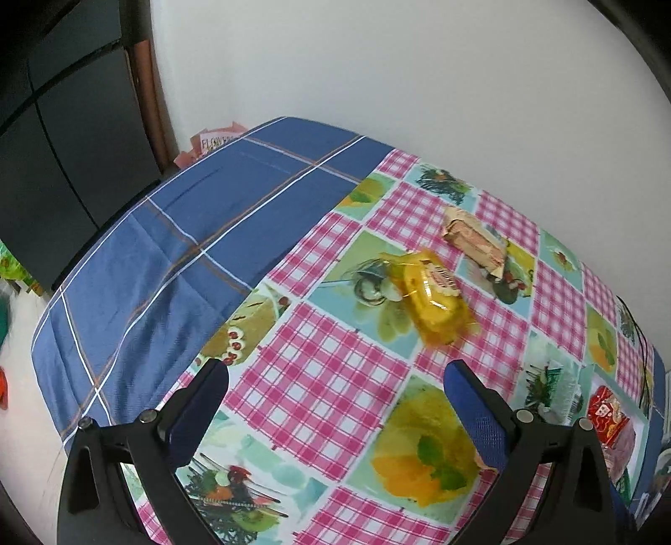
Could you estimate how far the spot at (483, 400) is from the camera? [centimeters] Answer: It's about 7.4 centimetres away.
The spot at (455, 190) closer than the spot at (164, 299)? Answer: No.
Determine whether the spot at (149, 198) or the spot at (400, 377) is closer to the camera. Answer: Should be the spot at (400, 377).
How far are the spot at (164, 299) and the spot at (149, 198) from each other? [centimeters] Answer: About 21.5 centimetres apart.
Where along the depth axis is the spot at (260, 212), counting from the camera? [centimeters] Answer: Estimated at 31.3 centimetres.
